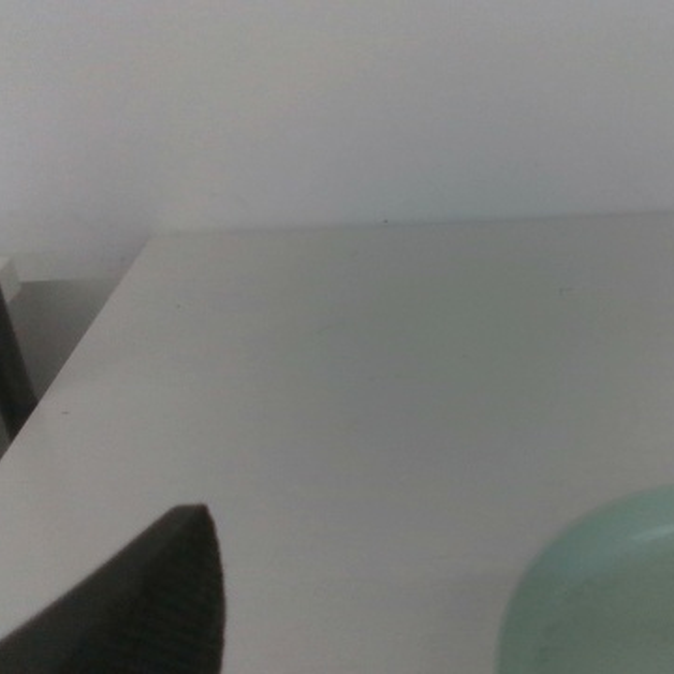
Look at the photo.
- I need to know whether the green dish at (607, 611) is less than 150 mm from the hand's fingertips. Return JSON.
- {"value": false}
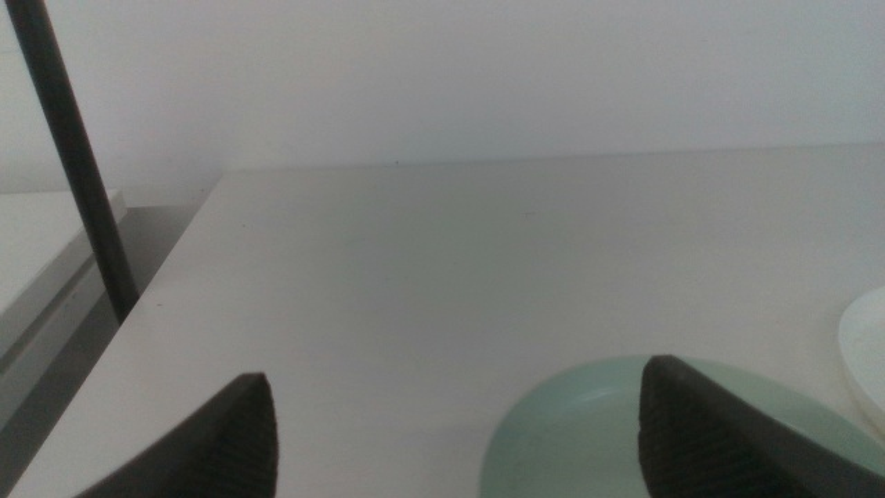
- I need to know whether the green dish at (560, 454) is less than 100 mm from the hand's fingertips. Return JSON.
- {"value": false}
